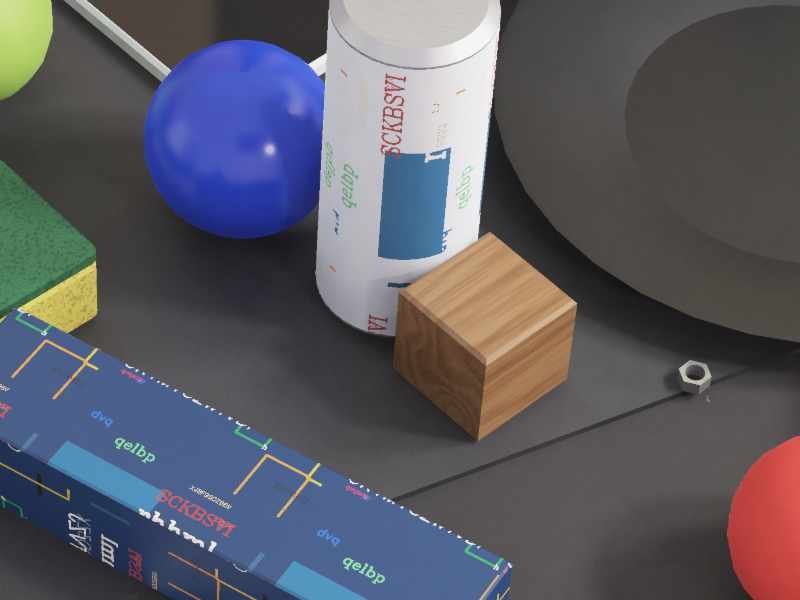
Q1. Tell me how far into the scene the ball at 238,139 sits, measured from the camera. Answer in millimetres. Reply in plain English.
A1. Estimated at 1086 millimeters.

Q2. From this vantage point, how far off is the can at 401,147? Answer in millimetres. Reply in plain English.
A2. The depth is 1036 millimeters.

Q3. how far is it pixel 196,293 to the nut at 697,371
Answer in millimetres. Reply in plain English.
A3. They're about 169 millimeters apart.

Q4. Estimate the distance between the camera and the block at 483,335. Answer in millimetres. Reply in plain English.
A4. I'd say 1059 millimeters.

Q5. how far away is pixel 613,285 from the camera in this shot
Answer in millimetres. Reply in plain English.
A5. Close to 1130 millimeters.

